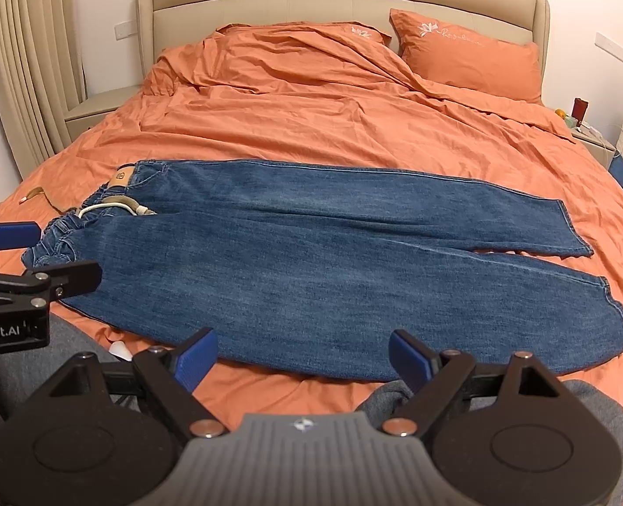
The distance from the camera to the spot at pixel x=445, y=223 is 48.6 centimetres.
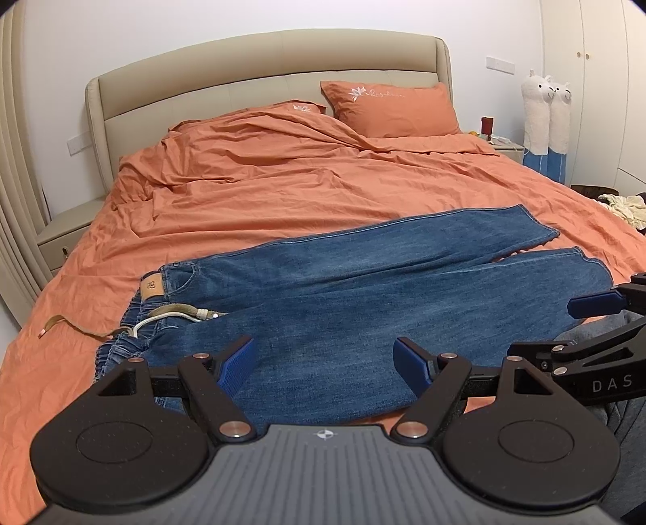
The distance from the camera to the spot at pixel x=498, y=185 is 79.7 centimetres.
